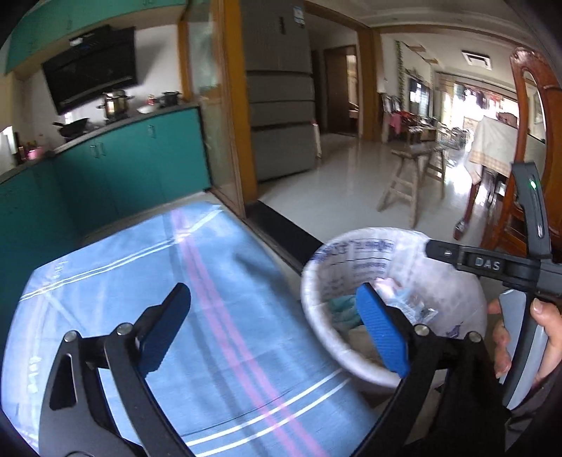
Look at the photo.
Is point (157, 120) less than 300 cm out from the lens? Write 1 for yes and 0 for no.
1
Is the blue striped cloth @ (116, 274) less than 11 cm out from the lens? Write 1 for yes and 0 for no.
0
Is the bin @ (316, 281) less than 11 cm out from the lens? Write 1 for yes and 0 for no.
0
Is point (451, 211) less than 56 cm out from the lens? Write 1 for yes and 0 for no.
0
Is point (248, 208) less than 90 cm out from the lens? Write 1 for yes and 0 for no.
0
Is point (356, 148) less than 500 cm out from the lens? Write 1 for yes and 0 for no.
1
